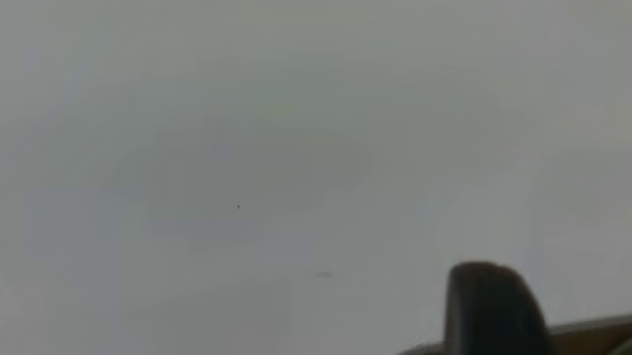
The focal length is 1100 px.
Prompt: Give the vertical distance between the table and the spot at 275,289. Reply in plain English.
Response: Its height is 0 millimeters.

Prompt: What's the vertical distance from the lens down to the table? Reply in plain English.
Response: The camera is at 460 millimeters.

